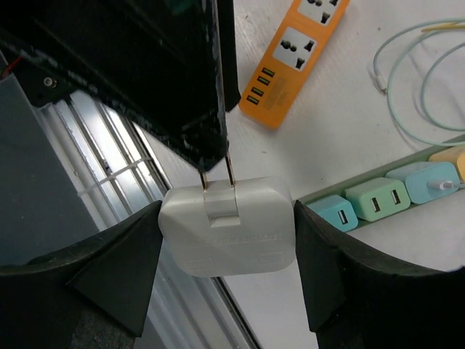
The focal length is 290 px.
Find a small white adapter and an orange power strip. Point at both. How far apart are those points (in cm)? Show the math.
Small white adapter: at (229, 228), depth ~ 13.3 cm
Orange power strip: at (304, 33), depth ~ 27.8 cm
Gap across the image ~ 17.7 cm
Depth gap = 27.8 - 13.3 = 14.5 cm
Distance = sqrt(gap across the image**2 + depth gap**2) = sqrt(17.7**2 + 14.5**2) = 22.9 cm
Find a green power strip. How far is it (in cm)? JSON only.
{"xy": [338, 189], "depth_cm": 28.6}
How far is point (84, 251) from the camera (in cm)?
8.4
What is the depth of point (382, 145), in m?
0.309
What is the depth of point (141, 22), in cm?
7.8
